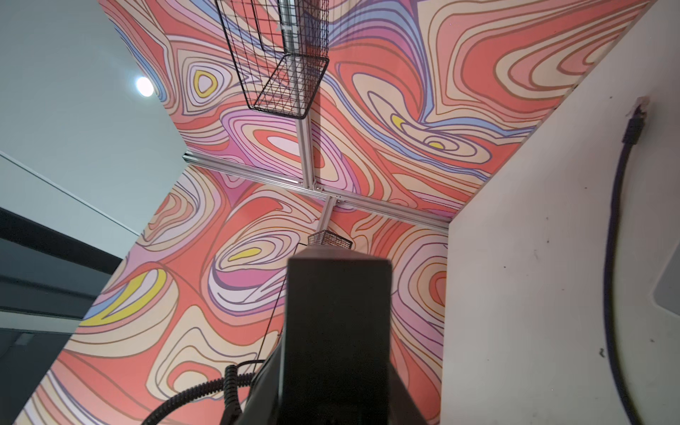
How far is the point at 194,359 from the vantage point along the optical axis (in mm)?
611

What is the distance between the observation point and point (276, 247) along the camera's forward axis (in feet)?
2.44

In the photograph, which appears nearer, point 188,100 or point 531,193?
point 531,193

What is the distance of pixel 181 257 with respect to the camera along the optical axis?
2.411 feet

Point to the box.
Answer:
[338,312]

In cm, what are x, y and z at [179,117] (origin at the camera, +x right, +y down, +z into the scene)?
(-47.4, -28.7, 77.0)

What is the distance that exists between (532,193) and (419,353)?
441mm

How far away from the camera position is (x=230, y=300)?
0.68m

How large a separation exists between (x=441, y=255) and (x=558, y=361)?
1.522 ft

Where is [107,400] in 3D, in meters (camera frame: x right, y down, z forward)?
(-0.526, 0.425, 0.573)

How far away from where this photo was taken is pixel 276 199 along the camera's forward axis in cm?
82.4

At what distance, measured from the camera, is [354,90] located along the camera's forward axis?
1.676ft

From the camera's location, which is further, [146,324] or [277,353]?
[146,324]

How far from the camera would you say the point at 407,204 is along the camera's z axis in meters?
0.76

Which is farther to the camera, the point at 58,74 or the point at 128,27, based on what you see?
the point at 58,74

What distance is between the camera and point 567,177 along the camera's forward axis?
0.32m

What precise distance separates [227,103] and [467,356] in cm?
78.9

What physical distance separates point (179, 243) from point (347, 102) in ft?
2.11
